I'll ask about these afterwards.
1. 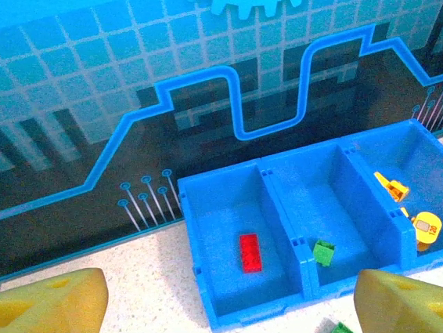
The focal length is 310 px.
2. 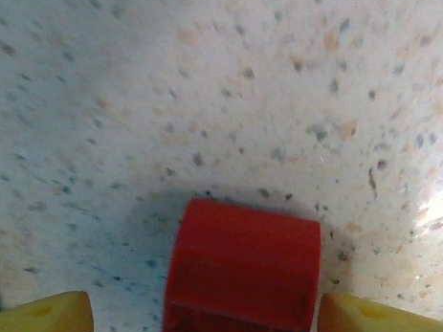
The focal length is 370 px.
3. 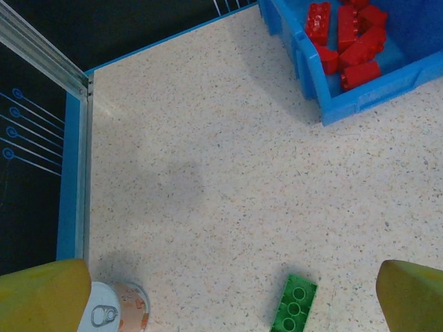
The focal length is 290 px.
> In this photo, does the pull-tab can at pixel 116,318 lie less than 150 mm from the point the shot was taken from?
no
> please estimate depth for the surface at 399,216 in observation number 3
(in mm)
312 mm
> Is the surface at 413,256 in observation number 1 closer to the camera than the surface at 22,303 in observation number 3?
no
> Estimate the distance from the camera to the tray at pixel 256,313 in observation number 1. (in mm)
427 mm
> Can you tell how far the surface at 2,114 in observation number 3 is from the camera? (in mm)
435 mm
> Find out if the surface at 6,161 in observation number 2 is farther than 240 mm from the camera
no
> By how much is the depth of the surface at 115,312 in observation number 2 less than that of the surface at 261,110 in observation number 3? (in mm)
304 mm
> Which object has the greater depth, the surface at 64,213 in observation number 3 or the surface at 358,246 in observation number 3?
the surface at 64,213 in observation number 3
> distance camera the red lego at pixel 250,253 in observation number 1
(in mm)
526 mm
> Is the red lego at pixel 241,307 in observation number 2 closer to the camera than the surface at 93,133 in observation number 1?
yes
